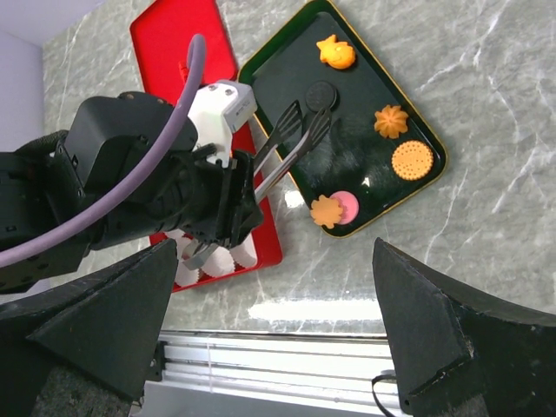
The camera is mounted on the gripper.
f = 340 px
camera range to point [39, 398]: 0.07 metres
estimated depth of point [496, 269]: 0.38 metres
camera range to point [338, 293]: 0.47 metres
range to point [62, 326]: 0.07 metres
viewer distance to point [422, 325]: 0.09 metres
point [477, 327] depth: 0.07 metres
